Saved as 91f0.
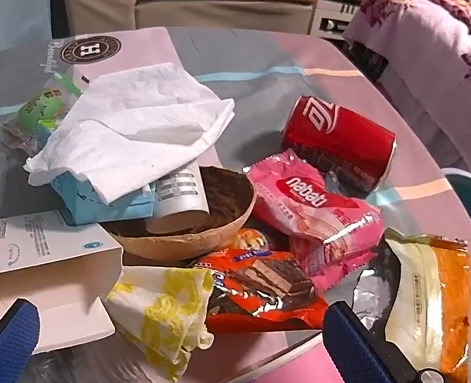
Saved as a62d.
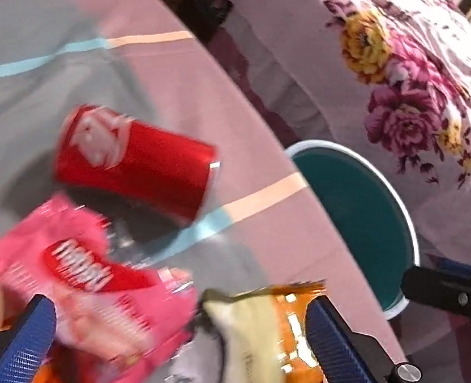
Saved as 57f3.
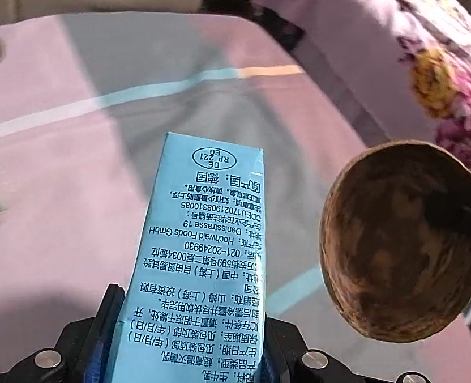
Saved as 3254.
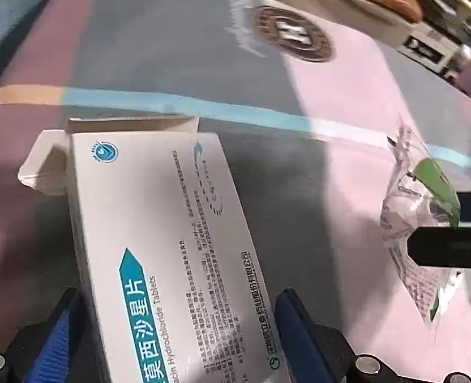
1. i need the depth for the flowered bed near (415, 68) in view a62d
0.466 m.
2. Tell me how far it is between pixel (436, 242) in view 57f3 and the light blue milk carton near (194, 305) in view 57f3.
0.148 m.
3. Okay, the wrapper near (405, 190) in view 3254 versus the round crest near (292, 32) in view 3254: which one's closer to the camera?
The wrapper.
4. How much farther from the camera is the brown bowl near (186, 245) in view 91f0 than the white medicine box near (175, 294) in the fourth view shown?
0.087 m.
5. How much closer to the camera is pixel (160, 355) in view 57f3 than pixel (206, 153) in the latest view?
0.059 m.
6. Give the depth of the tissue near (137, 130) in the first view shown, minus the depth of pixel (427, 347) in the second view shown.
-0.266 m.
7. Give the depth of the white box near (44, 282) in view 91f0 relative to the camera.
0.144 m.
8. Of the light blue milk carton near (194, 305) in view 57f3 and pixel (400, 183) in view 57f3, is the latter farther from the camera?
Yes.
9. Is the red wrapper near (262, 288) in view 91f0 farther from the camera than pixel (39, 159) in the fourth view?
Yes.
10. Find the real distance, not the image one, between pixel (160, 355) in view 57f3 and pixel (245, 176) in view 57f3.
0.063 m.
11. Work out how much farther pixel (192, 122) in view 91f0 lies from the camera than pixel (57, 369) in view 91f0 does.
0.053 m.
